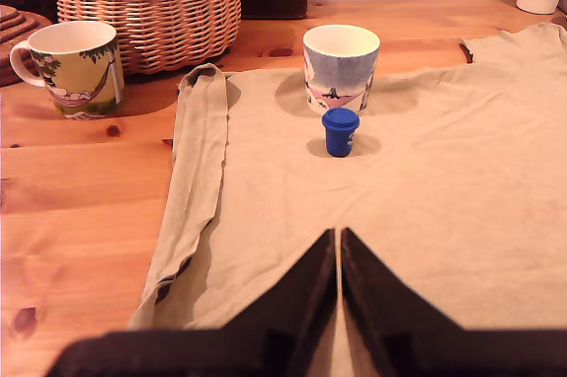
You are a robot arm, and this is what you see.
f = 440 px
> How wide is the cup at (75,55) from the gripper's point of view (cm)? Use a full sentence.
To fit around the cup at (75,55), the fingers should spread 10.4 cm.
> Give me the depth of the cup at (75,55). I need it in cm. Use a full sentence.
In this image, the depth of the cup at (75,55) is roughly 42.2 cm.
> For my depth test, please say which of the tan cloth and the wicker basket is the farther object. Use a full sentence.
Measured from the camera, the farther of the tan cloth and the wicker basket is the wicker basket.
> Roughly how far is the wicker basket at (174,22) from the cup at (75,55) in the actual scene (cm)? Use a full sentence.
Taking depth into account, the wicker basket at (174,22) and the cup at (75,55) are 11.9 cm apart.
